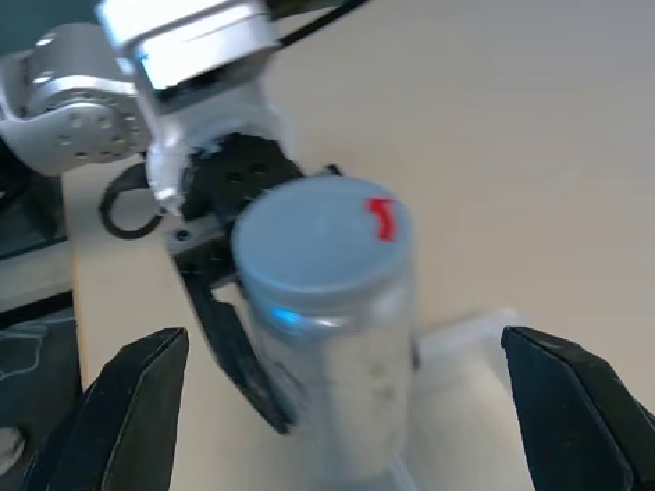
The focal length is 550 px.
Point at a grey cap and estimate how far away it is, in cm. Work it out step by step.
Pixel: (320, 242)
Opposite edges: (233, 255), (411, 230)
Size in the image = √((411 − 233)² + (255 − 230)²) = 180 px
True size ≈ 4.7 cm
Distance from the camera = focal length × true size / size in the image = 550 × 4.7 / 180 = 14.4 cm
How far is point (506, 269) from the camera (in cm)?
37.8
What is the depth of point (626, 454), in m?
0.079
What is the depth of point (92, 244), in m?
0.433
